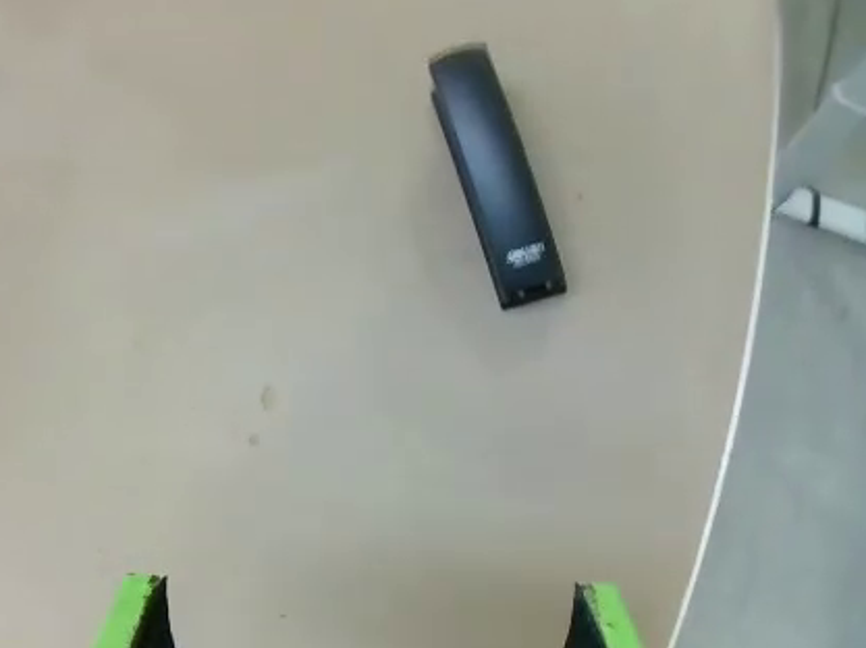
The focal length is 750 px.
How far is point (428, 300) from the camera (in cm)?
35.9
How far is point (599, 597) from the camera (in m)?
0.129
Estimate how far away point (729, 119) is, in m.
0.329
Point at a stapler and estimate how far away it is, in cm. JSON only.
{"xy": [497, 171], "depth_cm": 31.2}
